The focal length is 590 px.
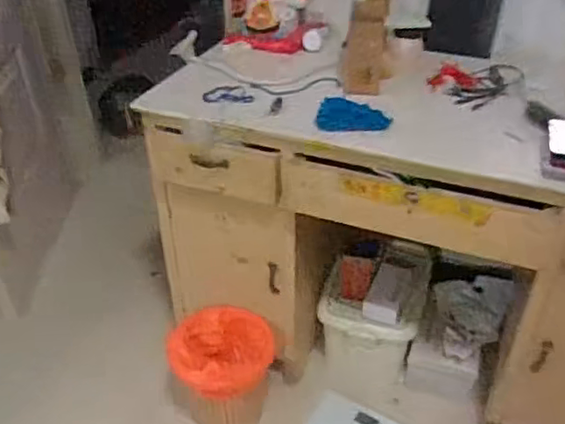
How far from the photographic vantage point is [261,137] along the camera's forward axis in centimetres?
130.7

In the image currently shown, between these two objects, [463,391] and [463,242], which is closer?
[463,242]

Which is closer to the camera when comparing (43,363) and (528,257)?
(528,257)

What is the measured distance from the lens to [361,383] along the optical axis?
70.37 inches

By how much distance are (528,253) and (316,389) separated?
2.753ft

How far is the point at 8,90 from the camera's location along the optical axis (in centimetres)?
208.4

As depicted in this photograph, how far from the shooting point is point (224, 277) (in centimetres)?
158.9

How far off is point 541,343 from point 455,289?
0.496 m

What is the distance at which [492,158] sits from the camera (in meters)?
1.260

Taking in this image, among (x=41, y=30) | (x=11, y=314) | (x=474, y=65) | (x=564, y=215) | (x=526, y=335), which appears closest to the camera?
(x=564, y=215)

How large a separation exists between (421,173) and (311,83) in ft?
1.374

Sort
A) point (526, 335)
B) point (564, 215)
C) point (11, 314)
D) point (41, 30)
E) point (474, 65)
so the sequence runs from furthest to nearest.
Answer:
point (41, 30)
point (11, 314)
point (474, 65)
point (526, 335)
point (564, 215)

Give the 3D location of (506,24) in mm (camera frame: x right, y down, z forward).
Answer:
(616, -507, 1666)

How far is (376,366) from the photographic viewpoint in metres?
1.766

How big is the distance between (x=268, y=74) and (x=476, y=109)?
0.505m

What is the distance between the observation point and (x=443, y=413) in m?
1.707

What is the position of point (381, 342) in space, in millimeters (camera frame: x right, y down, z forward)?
(290, 381, 1689)

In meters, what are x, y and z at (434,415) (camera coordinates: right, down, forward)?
(0.454, 0.610, 1.717)

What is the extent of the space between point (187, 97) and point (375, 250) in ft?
2.182

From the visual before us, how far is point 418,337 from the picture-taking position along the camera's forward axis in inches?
67.51

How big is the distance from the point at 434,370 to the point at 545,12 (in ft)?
3.353

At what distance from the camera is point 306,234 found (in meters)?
1.649

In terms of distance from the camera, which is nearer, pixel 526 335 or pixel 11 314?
pixel 526 335
